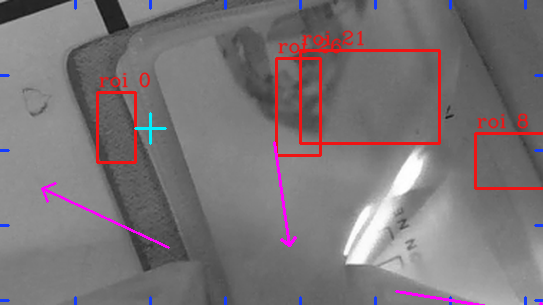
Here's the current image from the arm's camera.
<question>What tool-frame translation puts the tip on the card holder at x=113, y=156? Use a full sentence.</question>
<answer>Seen from the gripper's frame, the fingertips reach the card holder at x=113, y=156 by moving 1.1 inches left, 0.7 inches up and 0.6 inches forward.</answer>
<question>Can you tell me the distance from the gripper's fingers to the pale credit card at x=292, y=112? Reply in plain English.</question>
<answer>Straight-line range from the fingertips to the pale credit card at x=292, y=112: 1.2 inches.</answer>
